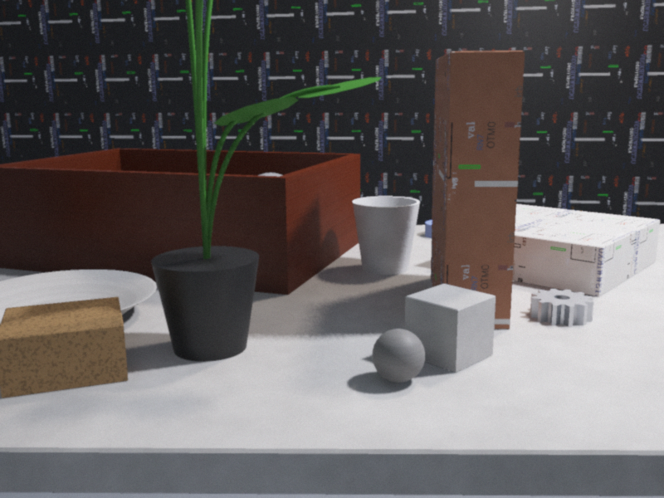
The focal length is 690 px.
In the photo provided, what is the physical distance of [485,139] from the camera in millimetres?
565

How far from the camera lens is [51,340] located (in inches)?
18.77

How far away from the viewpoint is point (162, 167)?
1.008 meters

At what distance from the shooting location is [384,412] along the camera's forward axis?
1.473 feet

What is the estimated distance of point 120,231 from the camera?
0.756 m

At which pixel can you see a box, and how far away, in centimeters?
(61, 346), 48.0 centimeters

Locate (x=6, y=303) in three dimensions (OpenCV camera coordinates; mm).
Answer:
(-309, 52, 656)

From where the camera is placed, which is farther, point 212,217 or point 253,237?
point 253,237

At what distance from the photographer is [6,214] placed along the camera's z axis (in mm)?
802

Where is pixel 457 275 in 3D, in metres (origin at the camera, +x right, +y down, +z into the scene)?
(0.108, 0.022, 0.593)

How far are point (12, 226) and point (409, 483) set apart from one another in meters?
0.598

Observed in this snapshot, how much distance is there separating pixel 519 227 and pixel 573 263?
9.4cm

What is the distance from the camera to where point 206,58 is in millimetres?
523

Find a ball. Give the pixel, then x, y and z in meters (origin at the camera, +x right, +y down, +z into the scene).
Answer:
(398,355), at (0.046, 0.073, 0.476)

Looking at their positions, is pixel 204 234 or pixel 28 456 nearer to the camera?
pixel 28 456

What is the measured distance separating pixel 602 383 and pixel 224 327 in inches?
10.98

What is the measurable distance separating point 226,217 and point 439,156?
0.736 feet

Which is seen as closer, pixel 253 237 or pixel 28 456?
pixel 28 456

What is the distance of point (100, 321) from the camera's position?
0.498 m
